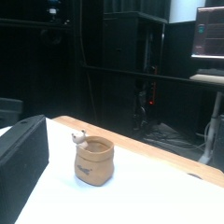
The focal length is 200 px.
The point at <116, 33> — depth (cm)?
164.5 cm
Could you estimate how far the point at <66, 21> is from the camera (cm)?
145.8 cm
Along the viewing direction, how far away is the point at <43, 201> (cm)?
36.0 cm
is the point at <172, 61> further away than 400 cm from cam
no
